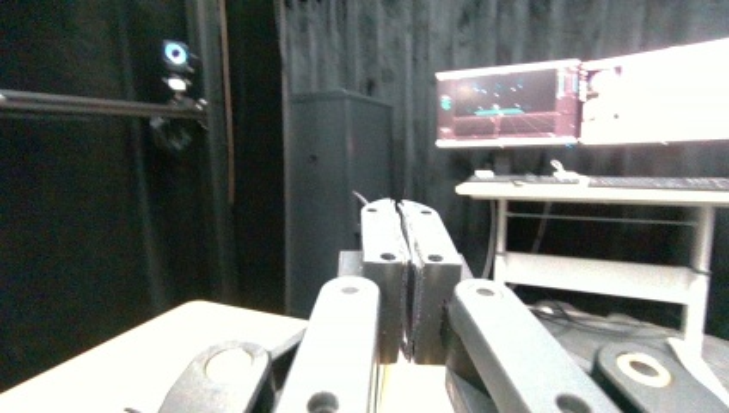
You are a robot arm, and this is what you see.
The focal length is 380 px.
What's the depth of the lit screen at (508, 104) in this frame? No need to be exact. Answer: 1.66 metres.
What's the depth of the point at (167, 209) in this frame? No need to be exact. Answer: 1.44 metres.
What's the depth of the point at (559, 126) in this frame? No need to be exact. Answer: 1.59 metres.
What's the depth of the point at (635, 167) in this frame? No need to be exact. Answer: 1.61 metres.
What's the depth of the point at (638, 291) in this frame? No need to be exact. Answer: 1.52 metres.
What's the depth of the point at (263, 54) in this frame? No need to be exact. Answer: 1.43 metres.
